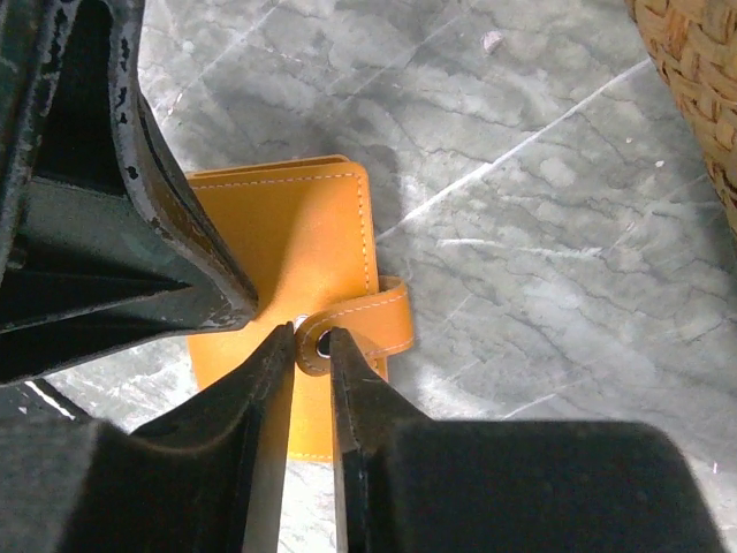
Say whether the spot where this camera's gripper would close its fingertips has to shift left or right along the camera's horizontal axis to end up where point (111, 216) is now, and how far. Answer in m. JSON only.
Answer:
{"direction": "left", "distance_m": 0.035}

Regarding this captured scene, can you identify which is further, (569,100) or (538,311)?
(538,311)

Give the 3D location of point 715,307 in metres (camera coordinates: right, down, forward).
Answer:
(0.099, 0.009, 0.150)

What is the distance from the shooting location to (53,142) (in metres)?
0.076

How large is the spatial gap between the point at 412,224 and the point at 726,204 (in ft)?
0.263

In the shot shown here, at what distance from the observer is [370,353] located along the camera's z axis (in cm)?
15.7

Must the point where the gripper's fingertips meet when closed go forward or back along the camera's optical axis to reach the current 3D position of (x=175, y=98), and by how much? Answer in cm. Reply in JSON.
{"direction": "forward", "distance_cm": 1.9}

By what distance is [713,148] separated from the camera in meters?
0.111

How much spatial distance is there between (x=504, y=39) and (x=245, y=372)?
112 millimetres

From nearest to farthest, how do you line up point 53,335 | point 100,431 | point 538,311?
point 100,431 → point 53,335 → point 538,311

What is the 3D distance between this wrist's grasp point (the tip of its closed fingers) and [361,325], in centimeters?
1.6

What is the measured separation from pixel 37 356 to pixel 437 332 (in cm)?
11.9

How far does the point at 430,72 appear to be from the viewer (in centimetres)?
14.7

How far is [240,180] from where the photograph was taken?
0.497 feet

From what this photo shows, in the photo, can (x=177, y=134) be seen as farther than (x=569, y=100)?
Yes

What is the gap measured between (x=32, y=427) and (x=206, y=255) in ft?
0.293

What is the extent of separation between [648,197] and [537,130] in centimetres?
3.6

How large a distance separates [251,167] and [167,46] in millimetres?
53

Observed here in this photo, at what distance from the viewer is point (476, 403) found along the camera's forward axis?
0.585ft

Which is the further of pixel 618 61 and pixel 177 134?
pixel 177 134

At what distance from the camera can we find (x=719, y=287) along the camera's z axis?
0.148 metres

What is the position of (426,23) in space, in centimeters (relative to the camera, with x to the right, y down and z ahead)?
(1.6, -7.2, 14.3)

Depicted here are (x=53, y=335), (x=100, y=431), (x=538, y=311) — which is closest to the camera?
(x=100, y=431)

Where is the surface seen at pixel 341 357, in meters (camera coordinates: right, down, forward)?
(-0.006, 0.018, 0.114)

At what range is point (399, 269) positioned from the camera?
0.169m

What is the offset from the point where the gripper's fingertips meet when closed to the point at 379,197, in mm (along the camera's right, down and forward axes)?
(21, -43, 14)

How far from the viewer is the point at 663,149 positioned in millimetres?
140
